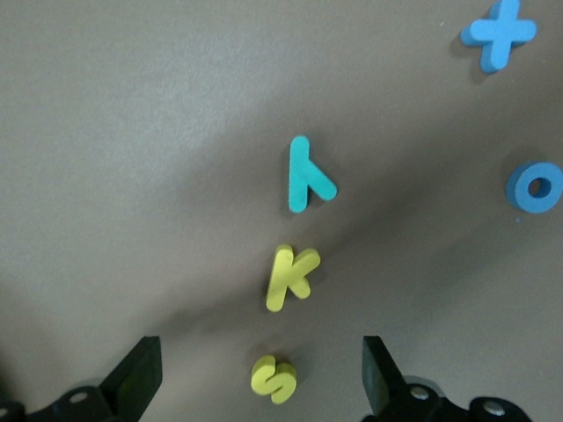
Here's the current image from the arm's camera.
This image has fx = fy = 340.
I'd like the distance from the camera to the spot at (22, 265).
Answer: 167 millimeters
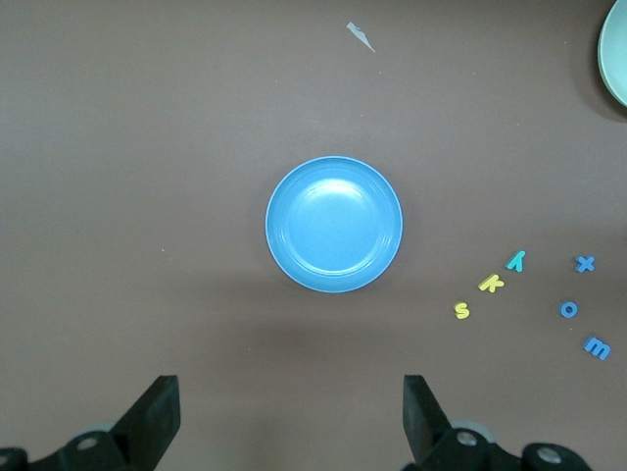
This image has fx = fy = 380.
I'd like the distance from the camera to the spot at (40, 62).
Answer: 546 millimeters
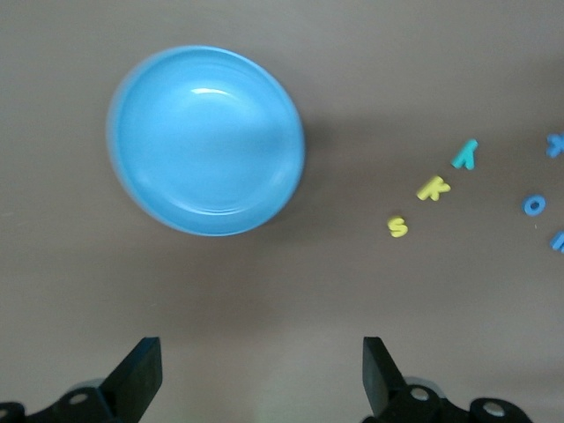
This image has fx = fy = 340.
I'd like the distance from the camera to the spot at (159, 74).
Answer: 334 millimeters
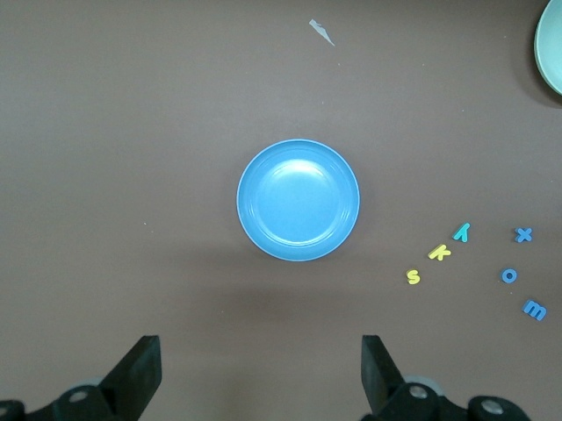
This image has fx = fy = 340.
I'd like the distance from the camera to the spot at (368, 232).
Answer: 578 millimeters
